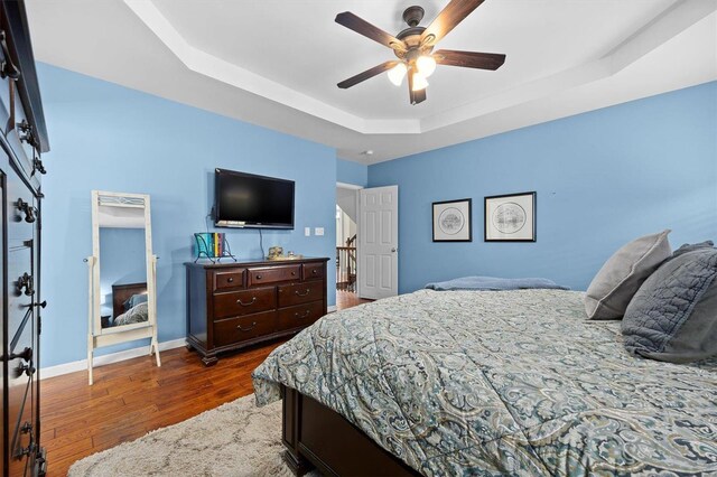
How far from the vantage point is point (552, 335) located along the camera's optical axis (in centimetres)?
114

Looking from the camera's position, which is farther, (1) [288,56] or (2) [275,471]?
(1) [288,56]

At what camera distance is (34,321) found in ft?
3.78

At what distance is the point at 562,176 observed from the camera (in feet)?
11.7

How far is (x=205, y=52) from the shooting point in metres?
2.58

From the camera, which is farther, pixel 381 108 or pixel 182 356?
pixel 381 108

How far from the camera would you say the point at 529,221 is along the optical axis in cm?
380

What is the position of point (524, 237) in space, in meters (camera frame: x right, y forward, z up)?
(2.14, 3.84, 0.01)

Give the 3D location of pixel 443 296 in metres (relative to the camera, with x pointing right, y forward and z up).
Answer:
(0.54, 1.91, -0.37)

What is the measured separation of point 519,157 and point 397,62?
2440 mm

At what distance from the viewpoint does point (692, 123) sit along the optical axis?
2816 mm

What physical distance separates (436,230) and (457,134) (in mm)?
1432

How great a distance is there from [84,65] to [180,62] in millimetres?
806

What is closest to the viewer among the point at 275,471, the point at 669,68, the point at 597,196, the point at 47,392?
the point at 275,471

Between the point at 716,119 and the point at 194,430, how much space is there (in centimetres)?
481

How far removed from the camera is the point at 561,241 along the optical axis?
3578 millimetres

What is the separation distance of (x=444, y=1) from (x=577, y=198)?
2694 millimetres

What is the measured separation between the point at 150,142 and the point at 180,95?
0.55 metres

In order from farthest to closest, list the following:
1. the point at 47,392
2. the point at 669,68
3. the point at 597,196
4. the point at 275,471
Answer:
the point at 597,196 > the point at 669,68 > the point at 47,392 > the point at 275,471

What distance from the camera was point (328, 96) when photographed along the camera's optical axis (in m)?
3.36

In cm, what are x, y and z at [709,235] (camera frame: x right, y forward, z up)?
(327, 278, 3)

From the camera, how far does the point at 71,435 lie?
1.69 m

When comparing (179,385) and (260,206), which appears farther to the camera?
(260,206)
